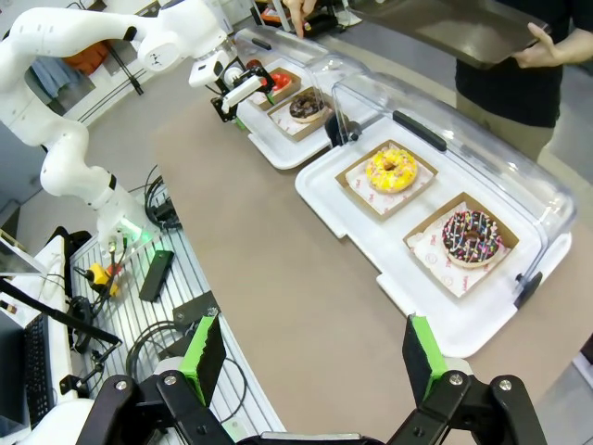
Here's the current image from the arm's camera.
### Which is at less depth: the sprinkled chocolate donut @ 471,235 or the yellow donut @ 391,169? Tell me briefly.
Closer: the sprinkled chocolate donut

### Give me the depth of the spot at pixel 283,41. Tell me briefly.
Approximately 70.0 cm.

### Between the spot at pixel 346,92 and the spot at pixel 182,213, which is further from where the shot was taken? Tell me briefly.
The spot at pixel 182,213, by depth.

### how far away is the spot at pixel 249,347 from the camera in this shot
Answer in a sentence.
It's 52.0 cm away.

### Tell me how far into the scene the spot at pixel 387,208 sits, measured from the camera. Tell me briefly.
Maybe 56.9 cm.

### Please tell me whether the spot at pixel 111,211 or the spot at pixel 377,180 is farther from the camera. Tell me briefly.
Looks like the spot at pixel 111,211.

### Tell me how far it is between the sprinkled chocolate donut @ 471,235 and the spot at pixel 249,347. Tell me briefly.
Around 39.0 cm, point to point.

